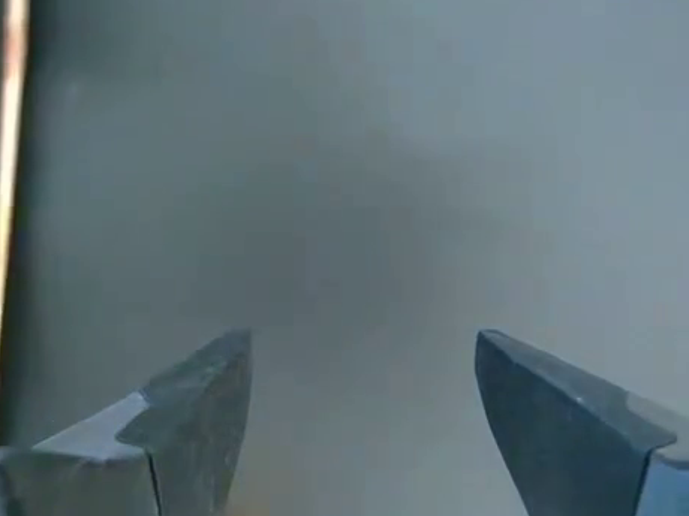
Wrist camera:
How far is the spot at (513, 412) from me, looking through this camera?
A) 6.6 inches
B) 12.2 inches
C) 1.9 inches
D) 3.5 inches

D

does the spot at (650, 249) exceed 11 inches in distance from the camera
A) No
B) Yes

A

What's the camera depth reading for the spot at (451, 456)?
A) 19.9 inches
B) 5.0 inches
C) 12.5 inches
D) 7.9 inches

D

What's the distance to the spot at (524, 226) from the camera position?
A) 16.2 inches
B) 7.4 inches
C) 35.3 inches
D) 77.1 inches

B

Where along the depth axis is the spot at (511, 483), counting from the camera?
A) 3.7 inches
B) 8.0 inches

B

